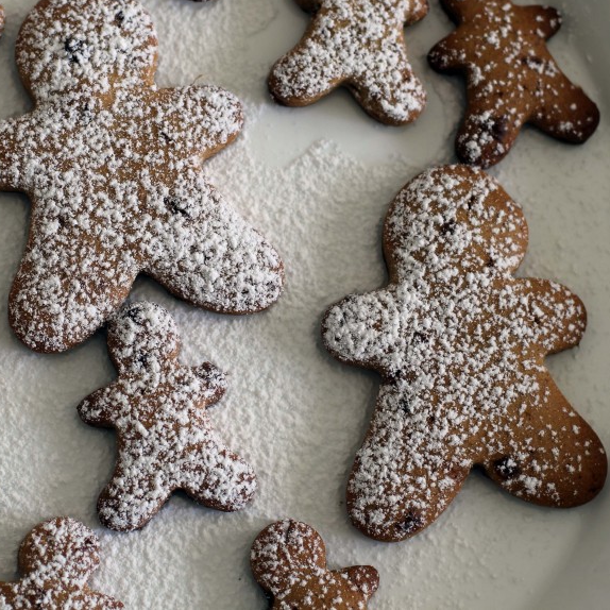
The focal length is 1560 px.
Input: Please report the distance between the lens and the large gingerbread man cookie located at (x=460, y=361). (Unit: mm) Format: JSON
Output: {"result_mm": 381}
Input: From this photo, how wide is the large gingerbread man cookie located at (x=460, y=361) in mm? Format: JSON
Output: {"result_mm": 60}
